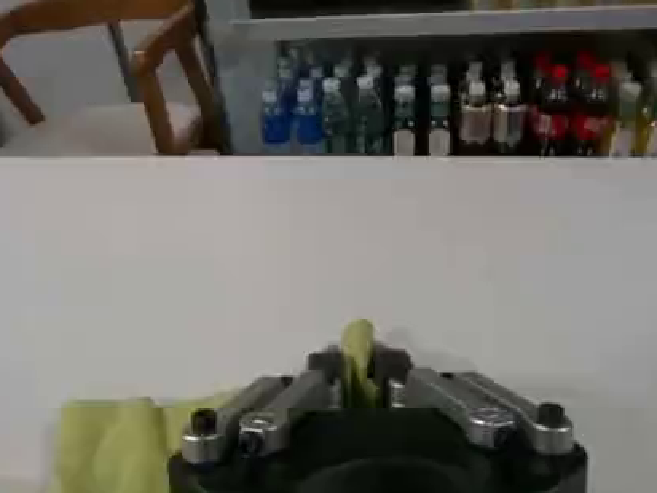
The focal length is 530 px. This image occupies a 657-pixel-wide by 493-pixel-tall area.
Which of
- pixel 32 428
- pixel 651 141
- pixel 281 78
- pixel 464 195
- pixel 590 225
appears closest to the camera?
pixel 32 428

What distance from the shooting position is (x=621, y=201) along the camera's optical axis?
0.302 metres

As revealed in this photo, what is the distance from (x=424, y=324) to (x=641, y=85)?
1057 millimetres

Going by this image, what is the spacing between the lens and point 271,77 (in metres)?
1.214

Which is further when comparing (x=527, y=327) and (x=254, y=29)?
(x=254, y=29)

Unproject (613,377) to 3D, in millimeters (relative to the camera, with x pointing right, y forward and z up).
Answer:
(113, 204, -52)

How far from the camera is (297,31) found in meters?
1.033

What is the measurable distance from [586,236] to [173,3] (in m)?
1.336

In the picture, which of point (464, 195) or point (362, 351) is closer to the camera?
point (362, 351)

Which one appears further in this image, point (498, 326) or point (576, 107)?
point (576, 107)

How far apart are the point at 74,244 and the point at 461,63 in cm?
105.5

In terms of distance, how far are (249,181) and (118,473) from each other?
8.59 inches

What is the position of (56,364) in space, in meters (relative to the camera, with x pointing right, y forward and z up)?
(-0.125, 0.246, -0.054)

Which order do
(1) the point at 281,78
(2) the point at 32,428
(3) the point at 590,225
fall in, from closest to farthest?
(2) the point at 32,428
(3) the point at 590,225
(1) the point at 281,78

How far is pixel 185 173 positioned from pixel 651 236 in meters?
0.303

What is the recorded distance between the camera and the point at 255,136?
1.220 m

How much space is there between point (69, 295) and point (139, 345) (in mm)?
65

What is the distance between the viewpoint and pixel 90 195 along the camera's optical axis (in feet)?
1.240

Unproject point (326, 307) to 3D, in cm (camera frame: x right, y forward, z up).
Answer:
(-0.1, 25.6, -2.9)

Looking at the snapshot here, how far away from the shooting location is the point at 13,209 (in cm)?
37.4

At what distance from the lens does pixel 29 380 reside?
23.9 cm

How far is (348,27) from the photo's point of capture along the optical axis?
3.295 ft

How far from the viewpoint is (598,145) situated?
1.037 meters
